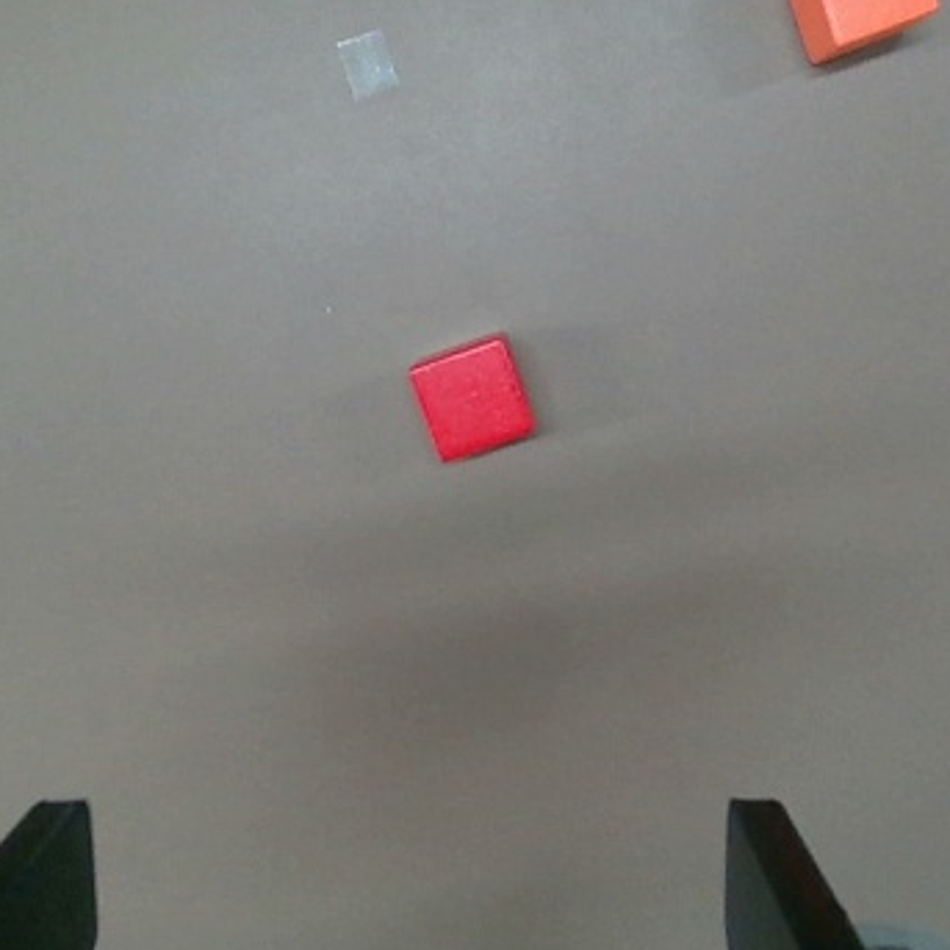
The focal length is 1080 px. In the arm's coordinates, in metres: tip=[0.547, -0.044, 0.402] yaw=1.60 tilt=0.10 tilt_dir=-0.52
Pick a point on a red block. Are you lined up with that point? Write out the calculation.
Red block: at (466, 386)
Going straight down, the gripper lands at: (497, 416)
Offset right in the image ≈ -0.015 m
Offset up in the image ≈ 0.014 m
Image right, in the arm's axes = (cos(yaw), sin(yaw)) = (cos(1.60), sin(1.60)) = (-0.029, 1.000)
Image up, in the arm's axes = (-sin(yaw), cos(yaw)) = (-1.000, -0.029)
Move = offset right · image right + offset up · image up = -0.015 · (-0.029, 1.000) + 0.014 · (-1.000, -0.029) = (-0.014, -0.015) m
New position = tip + move = (0.547, -0.044) + (-0.014, -0.015) = (0.533, -0.059) m
Length of the move = √((-0.014)² + (-0.015)²) = 0.021 m
Lined up (within 0.02 m)? 0.021 ≥ 0.02, so no
